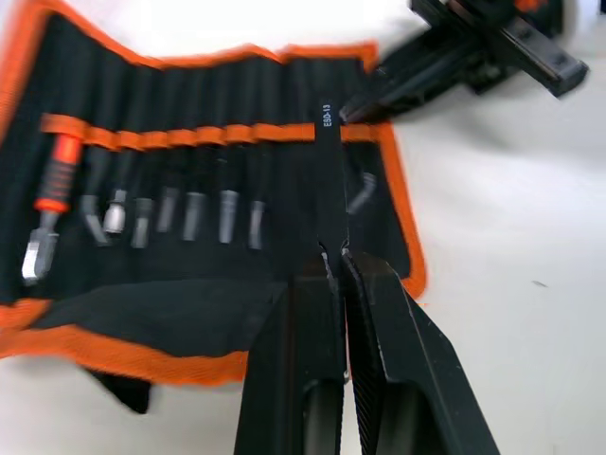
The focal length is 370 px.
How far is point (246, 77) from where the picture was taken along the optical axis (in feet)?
0.692

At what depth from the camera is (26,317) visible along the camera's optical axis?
0.498ft

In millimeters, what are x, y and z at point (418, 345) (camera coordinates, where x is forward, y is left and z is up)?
(63, -20, -20)

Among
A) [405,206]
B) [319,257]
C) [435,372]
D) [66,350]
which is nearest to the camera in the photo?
[435,372]

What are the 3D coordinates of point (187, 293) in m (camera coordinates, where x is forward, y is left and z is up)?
(0.155, 0.048, -0.028)

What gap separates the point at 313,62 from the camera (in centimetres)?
22.1

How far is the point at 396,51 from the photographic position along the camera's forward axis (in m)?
0.197

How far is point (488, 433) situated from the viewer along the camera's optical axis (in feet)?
0.173

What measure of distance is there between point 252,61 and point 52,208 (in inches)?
5.22

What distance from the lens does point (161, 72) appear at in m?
0.220

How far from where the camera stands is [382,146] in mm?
193

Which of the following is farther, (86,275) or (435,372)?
(86,275)

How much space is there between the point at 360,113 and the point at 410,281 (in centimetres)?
9.2

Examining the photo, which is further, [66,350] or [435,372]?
[66,350]

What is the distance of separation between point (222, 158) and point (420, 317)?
0.149 meters

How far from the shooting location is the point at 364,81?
20.0cm

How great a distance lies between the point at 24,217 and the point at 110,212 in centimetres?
3.6

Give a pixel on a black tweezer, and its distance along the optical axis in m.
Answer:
[329,181], 0.112 m
